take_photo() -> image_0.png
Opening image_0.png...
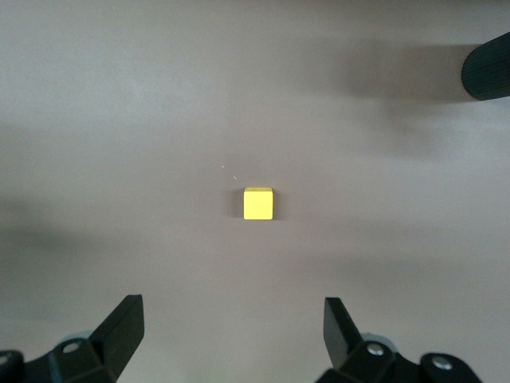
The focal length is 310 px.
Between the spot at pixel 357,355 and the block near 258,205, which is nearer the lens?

The spot at pixel 357,355

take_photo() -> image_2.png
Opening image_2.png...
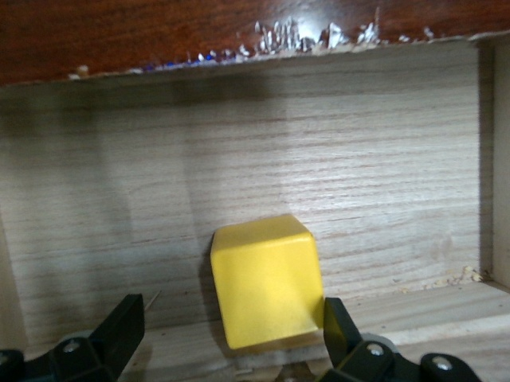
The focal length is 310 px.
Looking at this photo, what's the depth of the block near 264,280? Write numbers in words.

Fourteen centimetres

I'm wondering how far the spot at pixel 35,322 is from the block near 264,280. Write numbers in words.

Fifteen centimetres

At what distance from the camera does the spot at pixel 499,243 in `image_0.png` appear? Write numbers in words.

Fifty-nine centimetres

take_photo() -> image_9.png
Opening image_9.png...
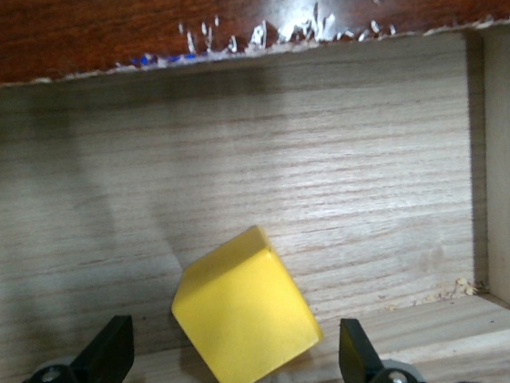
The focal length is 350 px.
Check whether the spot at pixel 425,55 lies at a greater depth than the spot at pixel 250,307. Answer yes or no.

Yes

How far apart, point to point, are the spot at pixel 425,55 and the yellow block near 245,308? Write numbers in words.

Sixteen centimetres

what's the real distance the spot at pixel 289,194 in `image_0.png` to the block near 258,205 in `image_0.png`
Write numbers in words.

Eight centimetres

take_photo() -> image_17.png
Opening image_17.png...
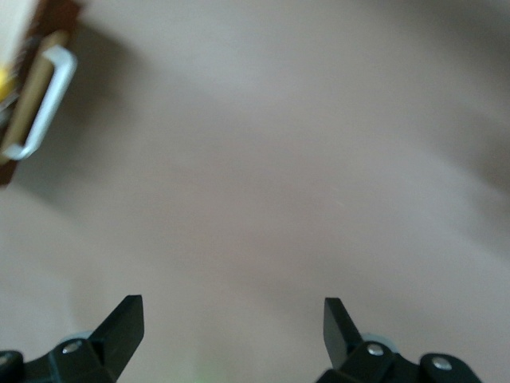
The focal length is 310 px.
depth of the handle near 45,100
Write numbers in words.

Forty-five centimetres

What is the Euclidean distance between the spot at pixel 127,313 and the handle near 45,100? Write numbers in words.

Forty-five centimetres

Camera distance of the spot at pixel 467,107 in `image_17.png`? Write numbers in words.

Fifty-three centimetres

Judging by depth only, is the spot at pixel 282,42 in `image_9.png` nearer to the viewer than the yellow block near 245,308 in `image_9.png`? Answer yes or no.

Yes

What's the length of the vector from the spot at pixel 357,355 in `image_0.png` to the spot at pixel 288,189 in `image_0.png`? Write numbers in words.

Forty-eight centimetres

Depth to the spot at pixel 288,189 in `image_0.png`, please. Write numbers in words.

Fifty-eight centimetres

